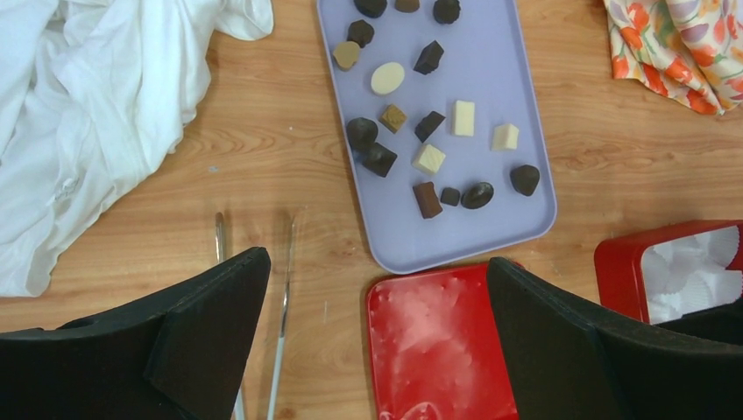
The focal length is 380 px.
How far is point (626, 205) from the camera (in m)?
0.47
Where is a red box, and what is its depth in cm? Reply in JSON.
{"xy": [618, 255], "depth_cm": 42.2}
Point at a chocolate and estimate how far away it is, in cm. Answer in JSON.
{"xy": [424, 190], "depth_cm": 38.2}
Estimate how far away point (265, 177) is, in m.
0.36
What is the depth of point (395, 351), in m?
0.39
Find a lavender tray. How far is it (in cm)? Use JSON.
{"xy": [484, 76], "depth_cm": 41.9}
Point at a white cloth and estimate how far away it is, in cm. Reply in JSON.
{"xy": [104, 70], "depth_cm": 27.0}
